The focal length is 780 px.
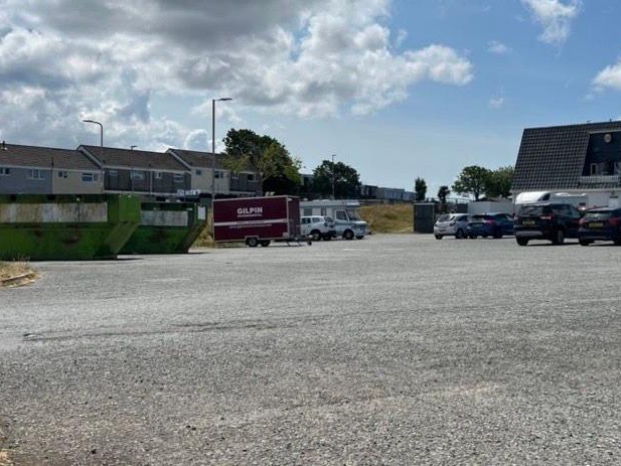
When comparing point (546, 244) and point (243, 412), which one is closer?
point (243, 412)

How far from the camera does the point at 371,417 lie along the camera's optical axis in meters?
5.35

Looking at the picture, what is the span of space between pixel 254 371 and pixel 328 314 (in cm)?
337

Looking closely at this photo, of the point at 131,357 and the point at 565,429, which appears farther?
the point at 131,357

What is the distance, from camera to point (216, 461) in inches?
177

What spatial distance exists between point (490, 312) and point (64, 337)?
5.25m

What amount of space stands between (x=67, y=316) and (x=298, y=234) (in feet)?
97.6

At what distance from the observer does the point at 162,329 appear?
889cm

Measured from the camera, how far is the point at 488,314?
389 inches

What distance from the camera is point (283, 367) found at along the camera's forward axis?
6832 mm

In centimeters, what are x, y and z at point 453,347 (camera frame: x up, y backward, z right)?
(-112, -770, 140)

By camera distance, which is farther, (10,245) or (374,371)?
(10,245)

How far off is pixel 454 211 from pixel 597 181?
11.5 metres

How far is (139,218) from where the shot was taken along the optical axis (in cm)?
2512

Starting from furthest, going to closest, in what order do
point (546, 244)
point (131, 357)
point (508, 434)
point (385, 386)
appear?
point (546, 244) > point (131, 357) > point (385, 386) > point (508, 434)

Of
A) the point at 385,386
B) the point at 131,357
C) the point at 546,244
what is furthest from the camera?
the point at 546,244

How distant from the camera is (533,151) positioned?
64.2m

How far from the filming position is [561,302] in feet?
36.2

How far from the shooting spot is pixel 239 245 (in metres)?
39.7

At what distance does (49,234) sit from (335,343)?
18.2 metres

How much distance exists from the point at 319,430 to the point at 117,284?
10.6 meters

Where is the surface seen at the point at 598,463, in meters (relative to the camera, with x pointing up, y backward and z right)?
(-1.30, -4.46, 1.62)

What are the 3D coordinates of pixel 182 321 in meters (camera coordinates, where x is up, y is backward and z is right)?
(-1.09, -9.49, -1.57)
